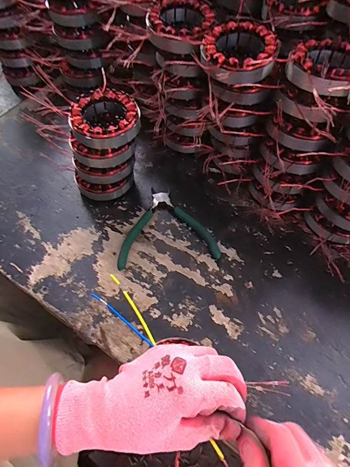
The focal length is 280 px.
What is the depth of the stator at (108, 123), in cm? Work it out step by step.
Endpoints: (68, 118), (140, 118)
Physical size: about 9.4 cm
Size in pixels = 140 - 68 = 72 px
Depth = focal length * physical size / size in pixels = 280 * 9.4 / 72 = 36.6 cm
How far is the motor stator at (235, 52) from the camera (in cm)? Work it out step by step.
Endpoints: (200, 52), (278, 52)
Physical size: about 9.2 cm
Size in pixels = 278 - 200 = 78 px
Depth = focal length * physical size / size in pixels = 280 * 9.2 / 78 = 33.0 cm
